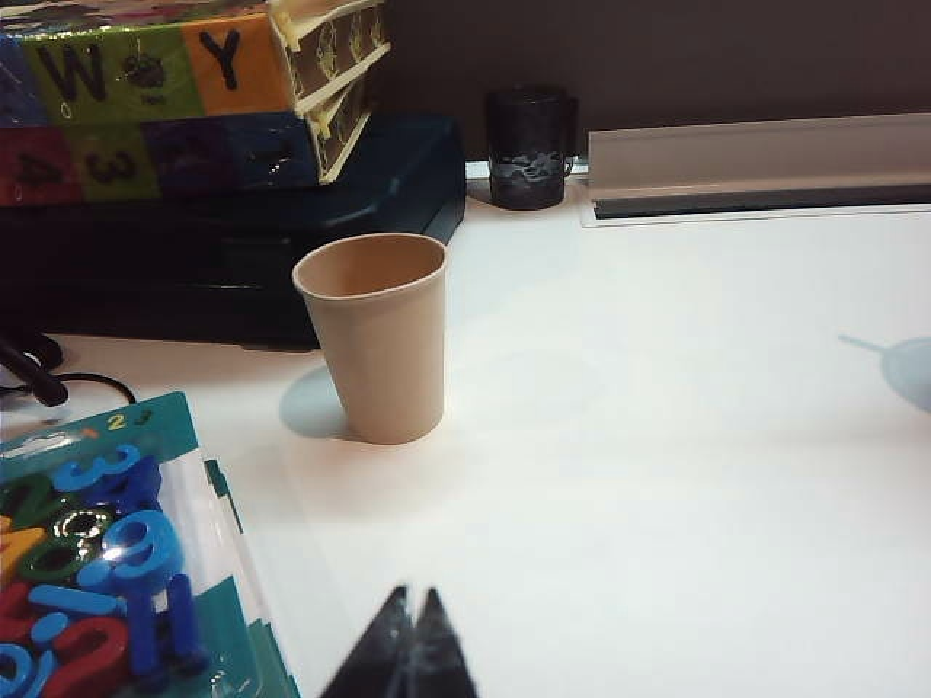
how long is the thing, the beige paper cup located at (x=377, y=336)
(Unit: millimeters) roughly 109 mm
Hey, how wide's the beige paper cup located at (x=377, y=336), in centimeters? roughly 6.2 cm
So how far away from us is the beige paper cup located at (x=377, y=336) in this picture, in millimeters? roughly 306 mm
